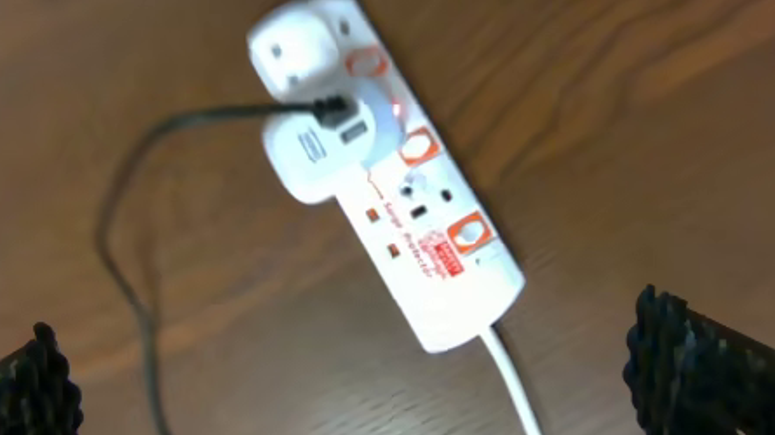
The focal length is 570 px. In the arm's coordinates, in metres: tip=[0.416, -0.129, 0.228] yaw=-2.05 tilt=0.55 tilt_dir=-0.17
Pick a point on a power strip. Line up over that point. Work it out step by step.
Power strip: at (418, 218)
Going straight down, the gripper lands at: (404, 265)
Error right in the image: about 0.008 m
Error up in the image: about 0.026 m
Image right, in the arm's axes = (cos(yaw), sin(yaw)) = (cos(-2.05), sin(-2.05)) = (-0.461, -0.887)
Image up, in the arm's axes = (-sin(yaw), cos(yaw)) = (0.887, -0.461)
Move = error right * image right + error up * image up = 0.008 * (-0.461, -0.887) + 0.026 * (0.887, -0.461) = (0.019, -0.019) m
New position = tip + move = (0.416, -0.129) + (0.019, -0.019) = (0.435, -0.148) m
Length of the move = sqrt(0.019^2 + (-0.019)^2) = 0.027 m
Lined up before the move (within 0.02 m)? 0.027 >= 0.02, so no
